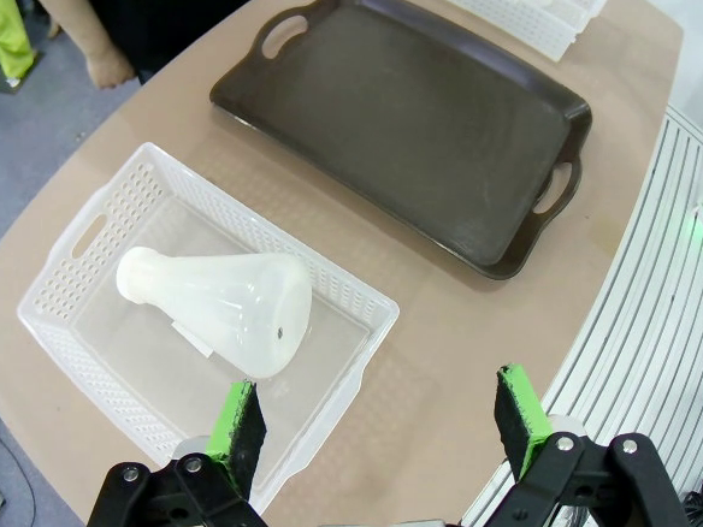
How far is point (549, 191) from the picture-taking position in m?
0.448

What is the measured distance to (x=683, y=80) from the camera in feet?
3.559

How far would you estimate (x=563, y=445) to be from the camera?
8.9cm

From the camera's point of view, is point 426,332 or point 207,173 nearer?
point 426,332

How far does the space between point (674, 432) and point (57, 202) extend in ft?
2.972

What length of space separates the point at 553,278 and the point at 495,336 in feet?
0.303

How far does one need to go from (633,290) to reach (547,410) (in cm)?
23.4

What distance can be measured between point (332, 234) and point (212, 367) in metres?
0.175

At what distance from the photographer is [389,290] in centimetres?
41.7

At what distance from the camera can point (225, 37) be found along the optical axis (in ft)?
1.716

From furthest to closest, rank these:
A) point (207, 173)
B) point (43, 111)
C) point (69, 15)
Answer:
point (43, 111) > point (69, 15) > point (207, 173)

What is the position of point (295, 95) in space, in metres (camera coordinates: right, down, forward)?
(-0.066, -0.197, 0.486)

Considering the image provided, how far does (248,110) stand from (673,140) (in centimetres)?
76.9

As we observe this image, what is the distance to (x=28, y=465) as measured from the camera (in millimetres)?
1072

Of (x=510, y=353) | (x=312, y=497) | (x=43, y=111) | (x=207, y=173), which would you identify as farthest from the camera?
(x=43, y=111)

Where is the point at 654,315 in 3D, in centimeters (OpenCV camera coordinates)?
(46.3, 8.0, 55.3)

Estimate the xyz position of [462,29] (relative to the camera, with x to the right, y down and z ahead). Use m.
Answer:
(0.143, -0.304, 0.498)

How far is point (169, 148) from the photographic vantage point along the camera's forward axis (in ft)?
1.525

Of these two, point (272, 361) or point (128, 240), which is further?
point (128, 240)

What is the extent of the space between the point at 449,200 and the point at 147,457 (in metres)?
0.399

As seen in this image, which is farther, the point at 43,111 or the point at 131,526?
the point at 43,111

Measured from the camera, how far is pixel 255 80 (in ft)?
1.613

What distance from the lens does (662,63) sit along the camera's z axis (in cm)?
54.6
